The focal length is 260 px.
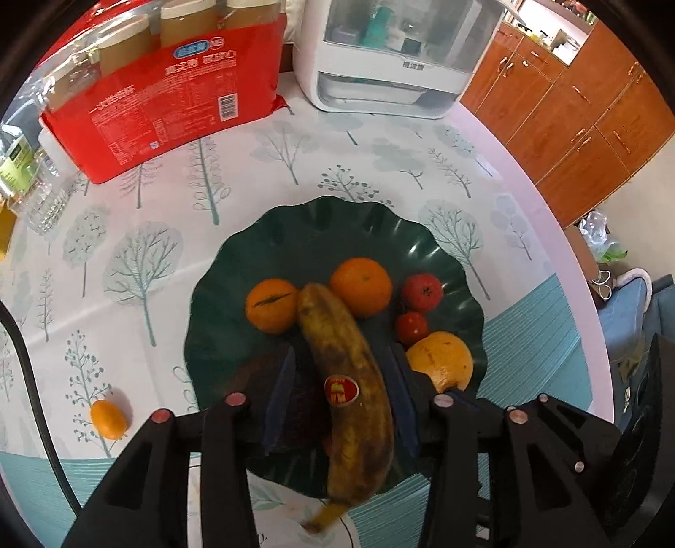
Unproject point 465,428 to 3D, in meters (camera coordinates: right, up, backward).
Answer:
(0.038, -0.042, -0.062)

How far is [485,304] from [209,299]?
0.856 ft

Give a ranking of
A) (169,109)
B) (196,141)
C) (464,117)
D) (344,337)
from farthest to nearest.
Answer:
(464,117) > (196,141) > (169,109) > (344,337)

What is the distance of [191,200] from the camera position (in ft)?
0.74

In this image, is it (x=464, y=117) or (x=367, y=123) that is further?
(x=464, y=117)

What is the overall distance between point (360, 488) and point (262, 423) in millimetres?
86

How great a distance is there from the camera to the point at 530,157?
1172mm

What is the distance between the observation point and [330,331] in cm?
15.8

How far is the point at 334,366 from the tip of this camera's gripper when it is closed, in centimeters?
1.9

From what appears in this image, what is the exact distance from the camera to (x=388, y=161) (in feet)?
0.94

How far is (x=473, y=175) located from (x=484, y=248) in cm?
12.7

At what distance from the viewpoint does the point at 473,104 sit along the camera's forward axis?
4.470 feet

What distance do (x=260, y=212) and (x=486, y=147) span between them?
15.90 inches

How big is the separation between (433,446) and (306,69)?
390 mm

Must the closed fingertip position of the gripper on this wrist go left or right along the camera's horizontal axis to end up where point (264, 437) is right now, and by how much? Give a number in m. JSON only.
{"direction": "left", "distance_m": 0.021}

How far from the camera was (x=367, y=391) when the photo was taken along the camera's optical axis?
0.447ft

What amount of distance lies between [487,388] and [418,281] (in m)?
0.13

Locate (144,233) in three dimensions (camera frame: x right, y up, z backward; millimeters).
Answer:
(-193, 53, -205)

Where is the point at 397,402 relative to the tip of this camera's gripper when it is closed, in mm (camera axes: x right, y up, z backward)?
(23, -9, 43)

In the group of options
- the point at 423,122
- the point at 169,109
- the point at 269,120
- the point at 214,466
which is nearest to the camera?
the point at 214,466

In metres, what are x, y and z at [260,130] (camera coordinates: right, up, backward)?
(-0.095, 0.198, -0.276)

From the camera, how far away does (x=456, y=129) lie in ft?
1.18

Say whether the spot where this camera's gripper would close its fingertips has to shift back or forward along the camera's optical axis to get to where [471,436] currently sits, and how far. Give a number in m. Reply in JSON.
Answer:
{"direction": "back", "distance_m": 0.072}

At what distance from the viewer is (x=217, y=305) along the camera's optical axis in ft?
0.58

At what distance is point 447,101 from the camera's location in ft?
1.02

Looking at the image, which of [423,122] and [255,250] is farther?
[423,122]

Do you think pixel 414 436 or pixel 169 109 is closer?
pixel 414 436
